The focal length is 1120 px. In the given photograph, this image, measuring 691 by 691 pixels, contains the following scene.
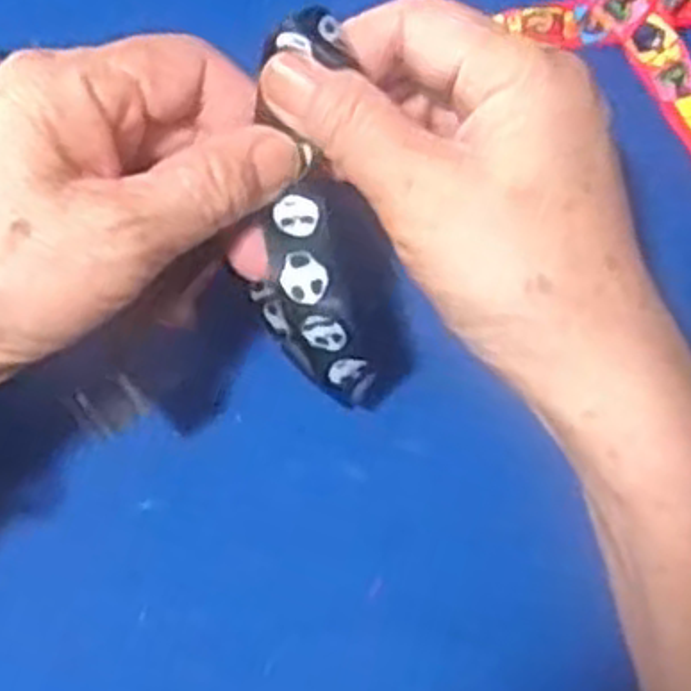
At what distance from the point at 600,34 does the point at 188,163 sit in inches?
7.88

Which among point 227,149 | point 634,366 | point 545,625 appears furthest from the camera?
point 545,625

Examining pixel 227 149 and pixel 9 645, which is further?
pixel 9 645

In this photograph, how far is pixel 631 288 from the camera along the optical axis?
0.288 metres

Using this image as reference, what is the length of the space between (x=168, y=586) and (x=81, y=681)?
0.041m

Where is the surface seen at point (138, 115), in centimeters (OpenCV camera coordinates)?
(-5.6, -6.3, 30.8)

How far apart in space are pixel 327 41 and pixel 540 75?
60 millimetres

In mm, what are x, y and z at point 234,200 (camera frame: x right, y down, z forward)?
(-31, -40, 313)

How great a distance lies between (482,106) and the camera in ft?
0.987

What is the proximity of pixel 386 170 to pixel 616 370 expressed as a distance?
8.0 cm

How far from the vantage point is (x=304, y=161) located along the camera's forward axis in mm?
332

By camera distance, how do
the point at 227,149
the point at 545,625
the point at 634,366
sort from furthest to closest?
the point at 545,625 > the point at 227,149 > the point at 634,366

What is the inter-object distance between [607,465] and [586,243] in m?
0.059

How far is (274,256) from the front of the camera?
335 mm

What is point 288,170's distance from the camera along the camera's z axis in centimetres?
32.8

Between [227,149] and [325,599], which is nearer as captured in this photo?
[227,149]

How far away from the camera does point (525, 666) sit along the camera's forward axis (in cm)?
36.1

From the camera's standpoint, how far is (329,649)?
14.53 inches

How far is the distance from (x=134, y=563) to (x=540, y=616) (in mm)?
136

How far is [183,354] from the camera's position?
1.306ft

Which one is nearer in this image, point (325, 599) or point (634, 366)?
point (634, 366)

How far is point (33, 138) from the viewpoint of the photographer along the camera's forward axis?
0.287 m

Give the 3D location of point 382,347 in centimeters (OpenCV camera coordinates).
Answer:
(1.3, 0.1, 39.7)
